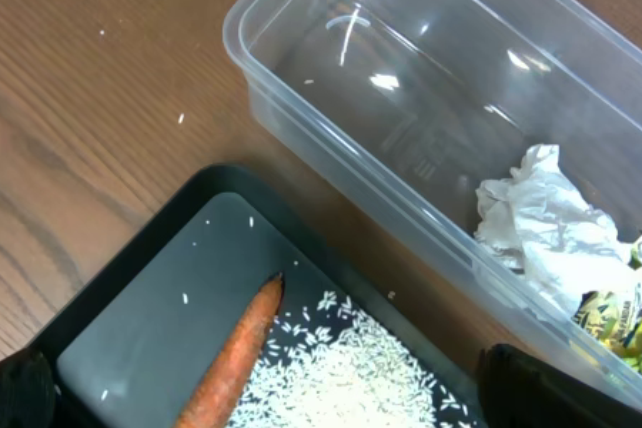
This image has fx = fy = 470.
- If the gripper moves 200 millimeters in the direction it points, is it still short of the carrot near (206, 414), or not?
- No
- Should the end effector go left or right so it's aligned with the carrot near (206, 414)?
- Left
